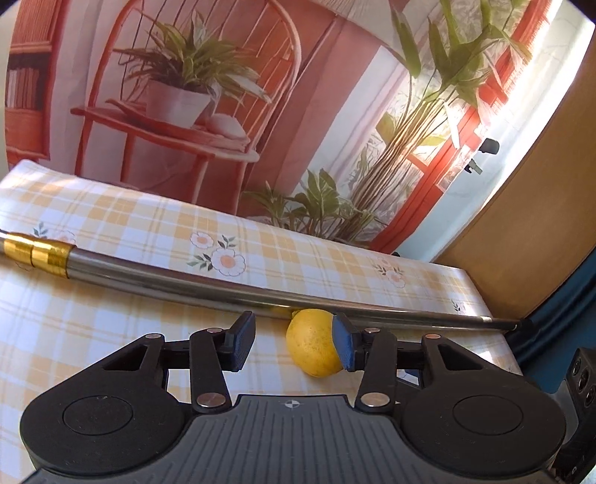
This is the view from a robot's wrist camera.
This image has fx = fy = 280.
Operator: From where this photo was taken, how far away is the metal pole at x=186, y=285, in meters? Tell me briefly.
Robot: The estimated depth of the metal pole at x=186, y=285 from the camera is 0.219m.
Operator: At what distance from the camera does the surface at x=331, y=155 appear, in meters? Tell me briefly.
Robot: The surface at x=331, y=155 is at a depth of 0.607m.
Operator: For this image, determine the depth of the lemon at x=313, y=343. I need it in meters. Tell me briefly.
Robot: From the viewpoint of this photo, the lemon at x=313, y=343 is 0.215m away.
